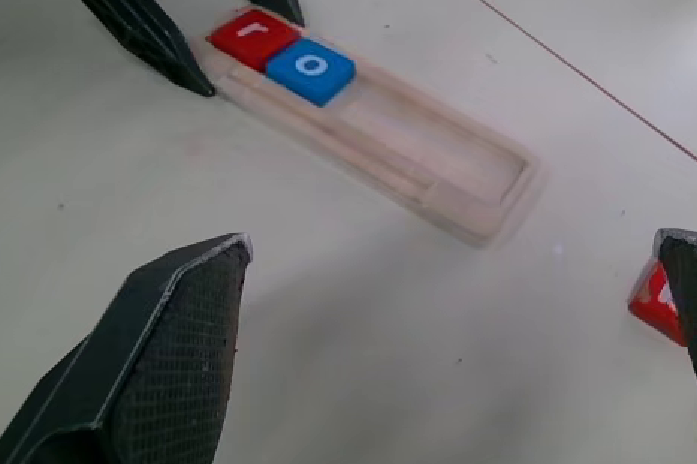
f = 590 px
The red block at (253, 39) is how far from the camera?
A) 42.5cm B) 27.1cm
=> B) 27.1cm
need width of the blue block at (313, 71)
A) 1.8cm B) 3.3cm C) 6.0cm
=> B) 3.3cm
camera to the blue block at (313, 71) distance pls
A) 26.5cm B) 13.9cm
=> A) 26.5cm
